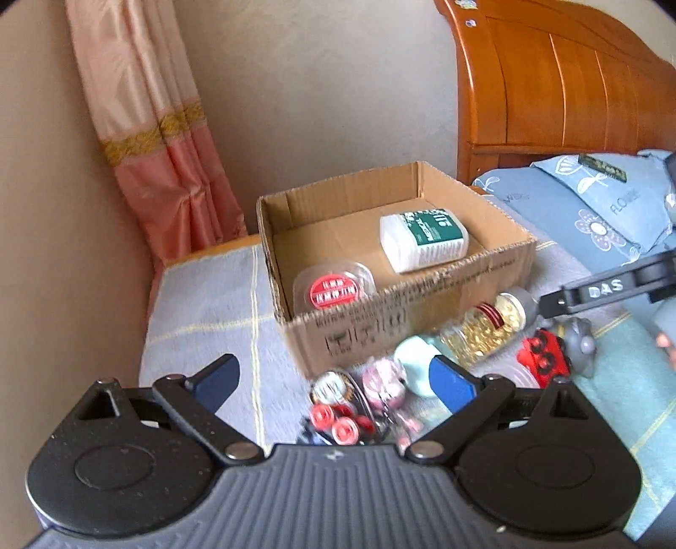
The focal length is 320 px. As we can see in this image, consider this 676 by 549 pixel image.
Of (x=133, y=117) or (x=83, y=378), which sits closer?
(x=83, y=378)

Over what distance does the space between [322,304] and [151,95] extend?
52.3cm

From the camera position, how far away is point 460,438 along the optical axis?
2.41 inches

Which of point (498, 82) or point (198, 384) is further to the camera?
point (498, 82)

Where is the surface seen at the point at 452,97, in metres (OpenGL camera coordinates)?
(0.370, 0.589, -0.817)

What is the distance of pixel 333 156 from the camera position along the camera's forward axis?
905 mm

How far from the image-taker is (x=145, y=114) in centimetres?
44.4

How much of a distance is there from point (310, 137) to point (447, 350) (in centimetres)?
79.7

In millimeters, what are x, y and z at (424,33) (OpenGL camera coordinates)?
(262, 736, -678)

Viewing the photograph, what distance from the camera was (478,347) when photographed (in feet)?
0.813

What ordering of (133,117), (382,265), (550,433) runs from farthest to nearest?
1. (133,117)
2. (382,265)
3. (550,433)

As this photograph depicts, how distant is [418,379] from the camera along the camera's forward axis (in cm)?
23.6

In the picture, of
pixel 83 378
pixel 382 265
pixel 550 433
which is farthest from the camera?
pixel 83 378

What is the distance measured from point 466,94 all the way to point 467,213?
1.849 ft

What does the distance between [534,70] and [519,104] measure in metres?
0.139

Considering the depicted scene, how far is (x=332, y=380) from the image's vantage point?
25.2 centimetres

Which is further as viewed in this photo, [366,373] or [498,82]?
[498,82]

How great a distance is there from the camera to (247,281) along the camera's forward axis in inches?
15.02

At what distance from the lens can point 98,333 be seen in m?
0.452

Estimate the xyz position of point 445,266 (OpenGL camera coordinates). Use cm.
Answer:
(11.9, 1.9, -32.6)

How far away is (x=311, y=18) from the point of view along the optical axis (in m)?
0.630

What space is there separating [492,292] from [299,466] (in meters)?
0.270

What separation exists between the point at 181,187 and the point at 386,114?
0.622m
